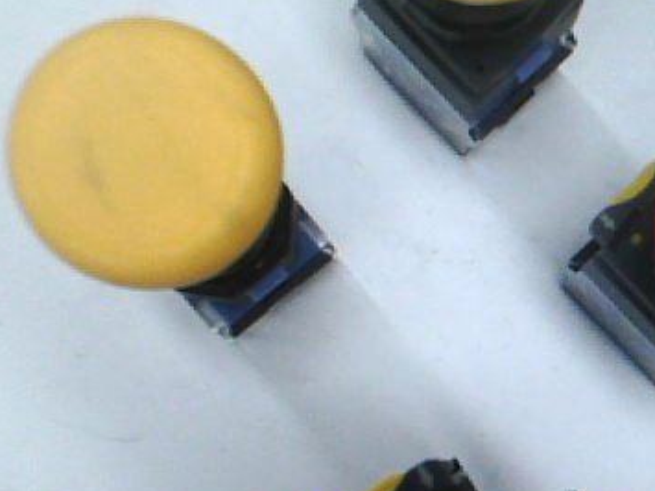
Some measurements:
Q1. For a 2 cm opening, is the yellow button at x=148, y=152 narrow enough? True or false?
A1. false

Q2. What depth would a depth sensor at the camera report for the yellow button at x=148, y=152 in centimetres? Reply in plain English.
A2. 12.7 cm.

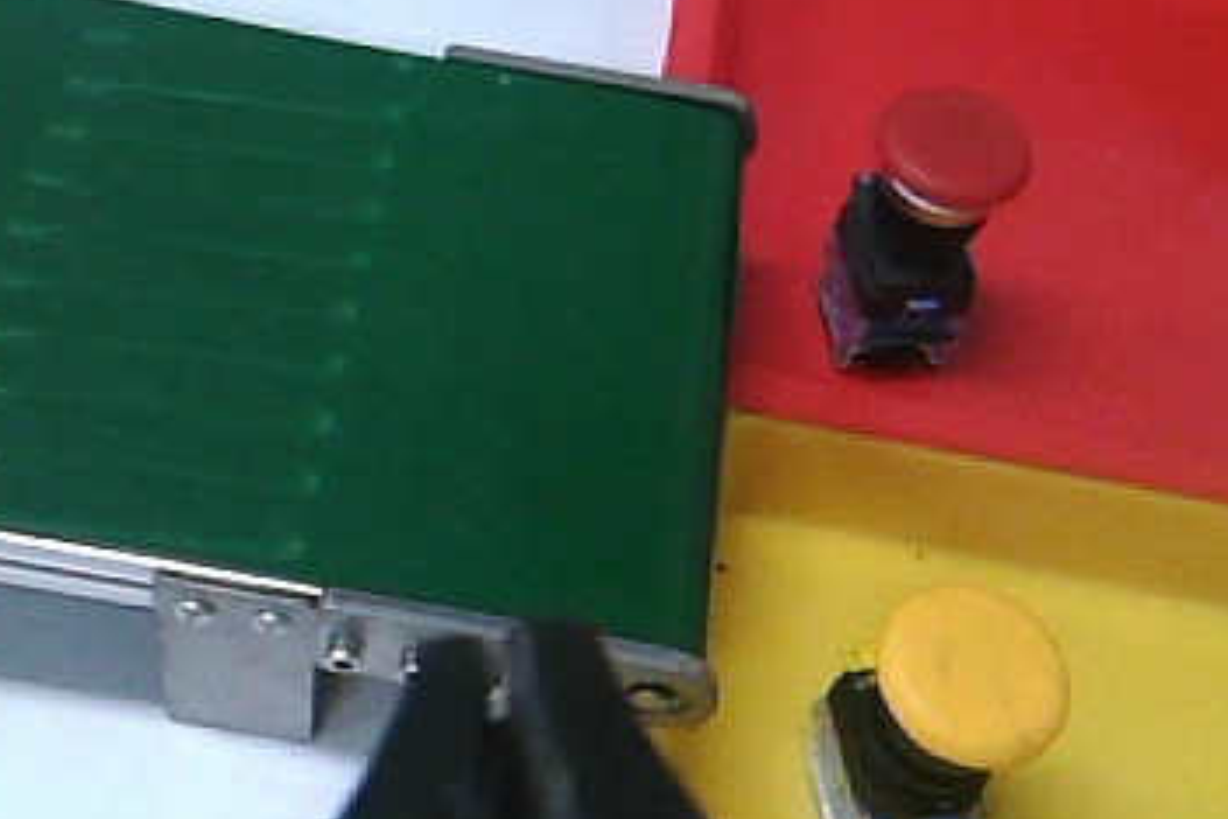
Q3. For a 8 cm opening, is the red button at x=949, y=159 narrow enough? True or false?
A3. true

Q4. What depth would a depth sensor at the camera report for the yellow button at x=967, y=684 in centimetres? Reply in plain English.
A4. 33.5 cm.

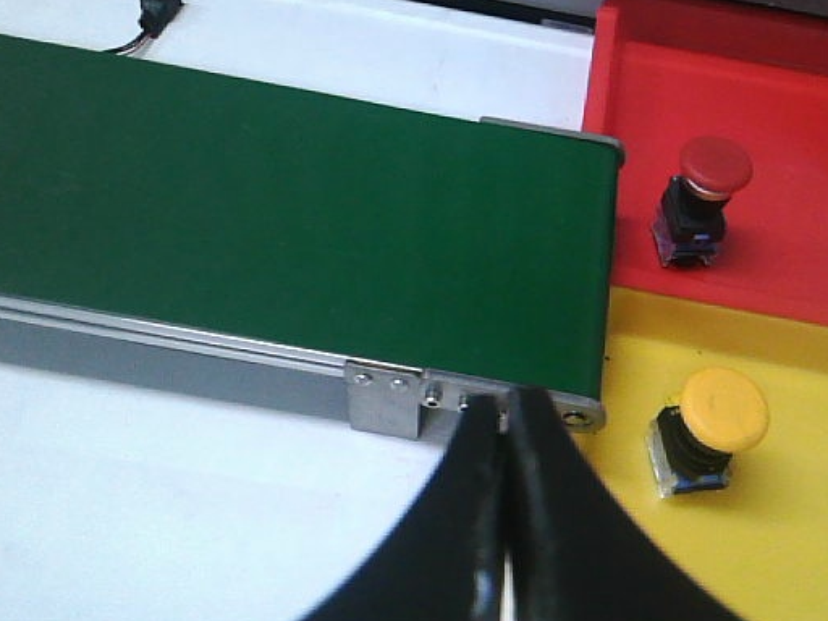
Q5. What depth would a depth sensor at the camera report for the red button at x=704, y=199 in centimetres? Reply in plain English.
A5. 41.6 cm.

